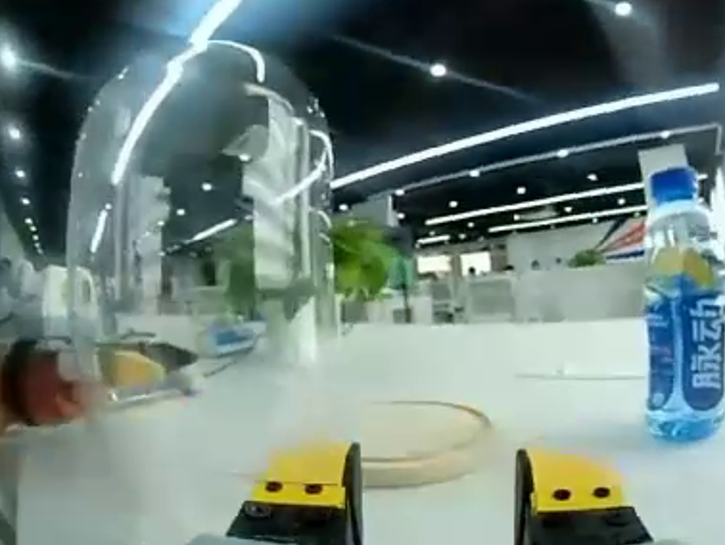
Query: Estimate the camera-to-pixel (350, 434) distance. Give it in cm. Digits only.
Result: 31.9
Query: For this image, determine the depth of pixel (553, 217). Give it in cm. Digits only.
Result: 461.5
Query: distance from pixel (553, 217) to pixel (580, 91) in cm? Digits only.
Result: 176.6
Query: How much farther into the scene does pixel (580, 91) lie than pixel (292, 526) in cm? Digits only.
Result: 320.9
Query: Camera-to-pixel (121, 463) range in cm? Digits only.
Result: 27.5
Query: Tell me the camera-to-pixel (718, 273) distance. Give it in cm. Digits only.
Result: 20.4
